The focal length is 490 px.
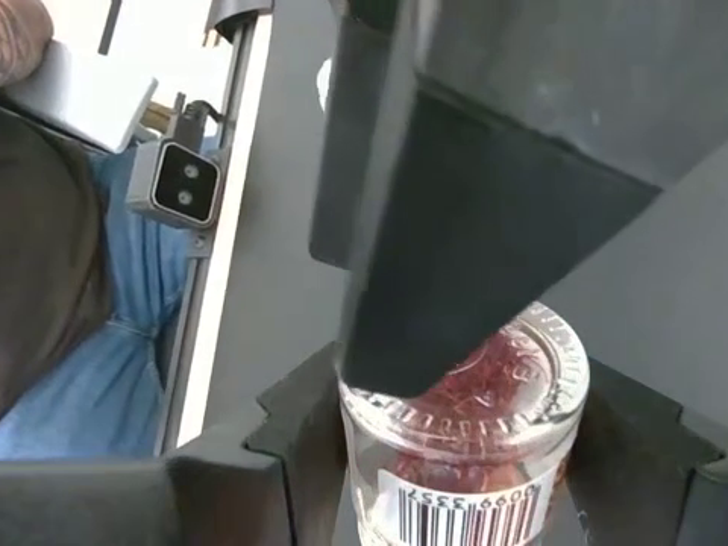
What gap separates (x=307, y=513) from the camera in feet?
0.220

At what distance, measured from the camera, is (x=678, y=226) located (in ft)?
0.674

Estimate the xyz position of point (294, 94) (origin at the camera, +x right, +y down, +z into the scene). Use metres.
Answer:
(-0.045, -0.120, 0.335)

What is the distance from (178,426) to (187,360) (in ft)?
0.134

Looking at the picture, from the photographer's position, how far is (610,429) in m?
0.073

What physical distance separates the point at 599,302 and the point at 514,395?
0.165 metres

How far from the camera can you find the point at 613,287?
8.38 inches

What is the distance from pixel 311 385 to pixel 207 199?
27.4 cm

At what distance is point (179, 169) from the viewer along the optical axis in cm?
31.3

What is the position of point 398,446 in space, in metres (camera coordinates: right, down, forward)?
(0.005, 0.024, 0.068)

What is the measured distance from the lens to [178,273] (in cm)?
57.1

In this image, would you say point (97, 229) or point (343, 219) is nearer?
point (343, 219)

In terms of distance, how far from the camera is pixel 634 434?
67 millimetres

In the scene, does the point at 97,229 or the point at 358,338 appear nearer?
the point at 358,338

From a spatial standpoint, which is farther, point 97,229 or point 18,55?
point 97,229

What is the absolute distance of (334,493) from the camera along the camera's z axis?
8.2 cm

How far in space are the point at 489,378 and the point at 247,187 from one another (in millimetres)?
287

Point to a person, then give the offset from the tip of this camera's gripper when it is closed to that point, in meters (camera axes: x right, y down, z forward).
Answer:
(14, 273), offset (-0.366, -0.018, 0.410)
